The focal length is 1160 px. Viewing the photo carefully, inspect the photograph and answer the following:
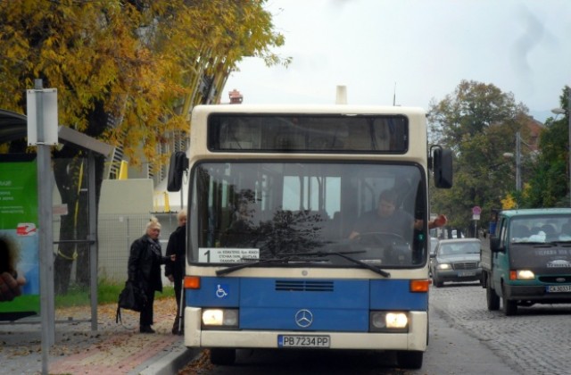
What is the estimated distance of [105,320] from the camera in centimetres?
1906

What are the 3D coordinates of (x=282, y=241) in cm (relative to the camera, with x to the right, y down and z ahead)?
(-3, 52, 1129)

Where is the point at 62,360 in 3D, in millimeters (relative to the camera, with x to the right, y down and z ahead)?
(-2425, 1873, 12602)

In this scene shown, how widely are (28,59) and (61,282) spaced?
3887 mm

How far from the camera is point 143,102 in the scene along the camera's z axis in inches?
787

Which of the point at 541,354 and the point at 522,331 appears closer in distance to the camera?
the point at 541,354

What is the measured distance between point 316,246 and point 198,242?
1.16 m

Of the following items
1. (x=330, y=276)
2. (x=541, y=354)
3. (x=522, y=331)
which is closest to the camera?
(x=330, y=276)

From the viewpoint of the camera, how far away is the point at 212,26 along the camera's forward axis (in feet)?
66.3

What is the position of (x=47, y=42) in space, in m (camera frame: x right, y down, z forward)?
(-3.66, -2.23, 17.86)

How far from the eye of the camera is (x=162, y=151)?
106 feet

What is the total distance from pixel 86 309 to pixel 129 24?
4971 millimetres

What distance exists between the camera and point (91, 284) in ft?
52.3

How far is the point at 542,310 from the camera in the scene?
2427cm

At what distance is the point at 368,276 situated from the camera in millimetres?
11180

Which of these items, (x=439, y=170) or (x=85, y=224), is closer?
(x=439, y=170)

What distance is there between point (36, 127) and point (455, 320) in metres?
12.9

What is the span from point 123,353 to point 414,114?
14.6ft

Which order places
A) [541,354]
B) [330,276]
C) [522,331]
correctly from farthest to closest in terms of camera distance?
[522,331], [541,354], [330,276]

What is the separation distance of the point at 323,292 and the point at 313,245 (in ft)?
1.53

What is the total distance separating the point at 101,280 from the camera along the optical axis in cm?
2873

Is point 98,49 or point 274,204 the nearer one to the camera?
point 274,204

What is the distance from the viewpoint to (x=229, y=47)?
73.8ft
